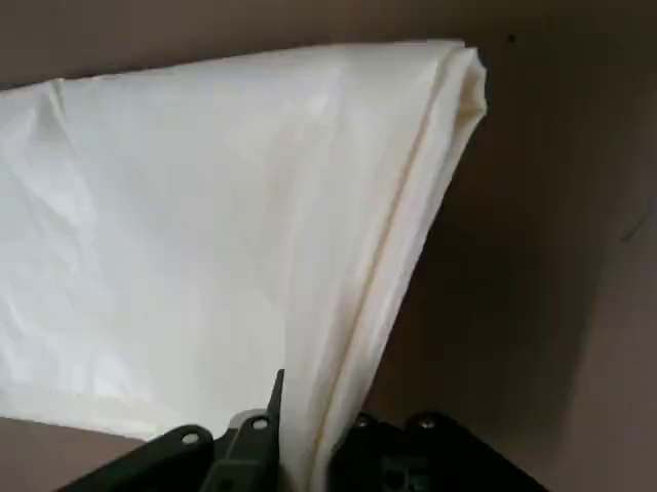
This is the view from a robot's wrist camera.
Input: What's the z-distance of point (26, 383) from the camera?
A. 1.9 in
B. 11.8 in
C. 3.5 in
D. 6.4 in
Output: B. 11.8 in
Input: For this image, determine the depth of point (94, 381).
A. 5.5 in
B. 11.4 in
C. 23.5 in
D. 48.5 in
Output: B. 11.4 in
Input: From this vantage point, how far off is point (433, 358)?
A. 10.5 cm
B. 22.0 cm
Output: B. 22.0 cm
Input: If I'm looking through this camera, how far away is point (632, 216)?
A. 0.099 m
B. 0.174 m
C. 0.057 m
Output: B. 0.174 m
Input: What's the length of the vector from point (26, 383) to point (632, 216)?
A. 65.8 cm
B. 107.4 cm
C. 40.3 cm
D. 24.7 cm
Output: C. 40.3 cm
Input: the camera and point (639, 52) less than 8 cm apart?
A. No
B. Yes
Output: A. No
